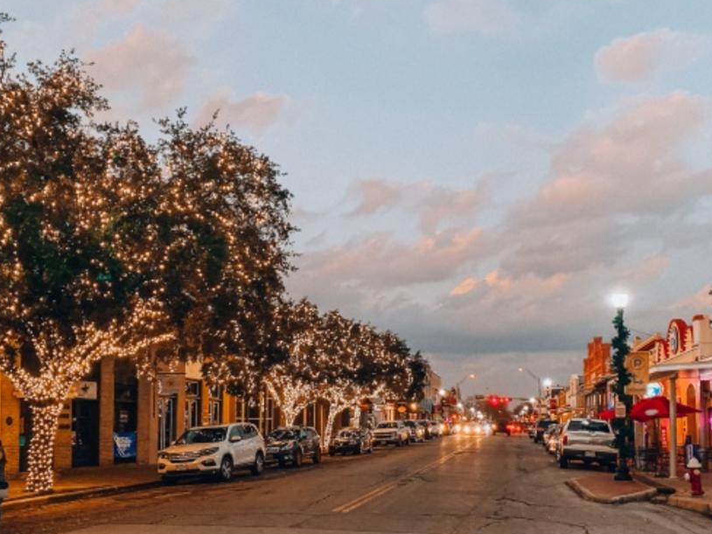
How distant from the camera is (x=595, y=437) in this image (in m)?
35.7

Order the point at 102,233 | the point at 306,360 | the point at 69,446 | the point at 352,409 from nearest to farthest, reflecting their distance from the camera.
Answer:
the point at 102,233 < the point at 69,446 < the point at 306,360 < the point at 352,409

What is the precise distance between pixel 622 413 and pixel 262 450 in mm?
11181

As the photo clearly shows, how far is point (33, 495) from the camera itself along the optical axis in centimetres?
2244

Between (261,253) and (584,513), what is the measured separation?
36.6ft

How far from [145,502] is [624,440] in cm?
1396

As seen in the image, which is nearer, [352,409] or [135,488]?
[135,488]

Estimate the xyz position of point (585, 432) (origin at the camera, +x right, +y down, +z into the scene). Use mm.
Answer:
(8221, 5920, 36249)

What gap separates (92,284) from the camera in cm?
2234

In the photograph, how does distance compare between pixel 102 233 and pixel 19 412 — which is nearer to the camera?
pixel 102 233

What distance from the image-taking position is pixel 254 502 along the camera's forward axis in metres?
20.0

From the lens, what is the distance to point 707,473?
34234 mm

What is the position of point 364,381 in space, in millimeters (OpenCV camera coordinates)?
(482, 6663, 58908)

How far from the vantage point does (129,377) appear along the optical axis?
3760 cm

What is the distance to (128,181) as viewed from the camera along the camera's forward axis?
23069 mm

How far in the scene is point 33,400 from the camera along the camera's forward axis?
935 inches

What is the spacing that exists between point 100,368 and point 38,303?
14569 mm

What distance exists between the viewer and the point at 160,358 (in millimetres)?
29260

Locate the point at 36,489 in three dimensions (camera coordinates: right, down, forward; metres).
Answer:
(-7.33, 5.11, 23.25)

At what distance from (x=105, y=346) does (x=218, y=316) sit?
2831 millimetres

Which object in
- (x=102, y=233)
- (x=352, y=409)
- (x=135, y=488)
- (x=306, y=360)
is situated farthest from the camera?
(x=352, y=409)

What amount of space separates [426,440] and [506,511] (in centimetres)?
5912
